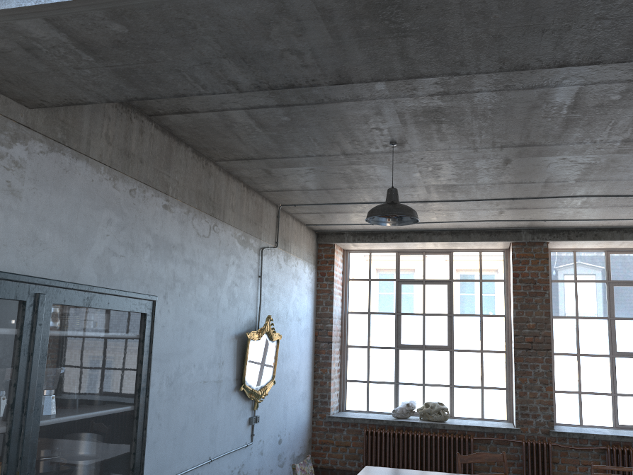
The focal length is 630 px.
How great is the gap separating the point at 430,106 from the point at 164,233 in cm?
259

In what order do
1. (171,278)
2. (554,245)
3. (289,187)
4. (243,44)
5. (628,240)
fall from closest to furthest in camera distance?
(243,44)
(171,278)
(289,187)
(628,240)
(554,245)

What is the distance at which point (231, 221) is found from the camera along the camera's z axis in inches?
283

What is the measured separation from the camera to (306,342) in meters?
10.2

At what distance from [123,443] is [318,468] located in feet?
22.4

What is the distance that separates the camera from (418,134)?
5667 millimetres

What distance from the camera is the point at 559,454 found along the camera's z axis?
944cm

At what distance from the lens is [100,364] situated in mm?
3757

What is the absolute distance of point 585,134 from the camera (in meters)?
5.53

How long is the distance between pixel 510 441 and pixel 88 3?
887 centimetres

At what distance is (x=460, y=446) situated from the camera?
9809 mm

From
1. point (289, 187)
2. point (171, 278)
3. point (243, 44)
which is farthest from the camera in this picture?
point (289, 187)

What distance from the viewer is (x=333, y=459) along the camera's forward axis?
1027 centimetres

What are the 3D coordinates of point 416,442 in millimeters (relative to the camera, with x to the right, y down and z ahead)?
(1565, 3208, 9866)

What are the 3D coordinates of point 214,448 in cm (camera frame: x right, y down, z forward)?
(-108, 225, 670)

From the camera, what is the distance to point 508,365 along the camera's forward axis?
34.4ft

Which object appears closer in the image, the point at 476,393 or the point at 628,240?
the point at 628,240

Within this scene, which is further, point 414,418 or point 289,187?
point 414,418

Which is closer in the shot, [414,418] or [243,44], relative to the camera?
[243,44]

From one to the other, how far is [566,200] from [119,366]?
6.14 meters

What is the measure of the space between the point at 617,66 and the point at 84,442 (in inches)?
162

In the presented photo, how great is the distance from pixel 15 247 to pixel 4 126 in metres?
0.74

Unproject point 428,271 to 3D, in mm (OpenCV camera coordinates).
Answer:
(1988, 602, 11160)
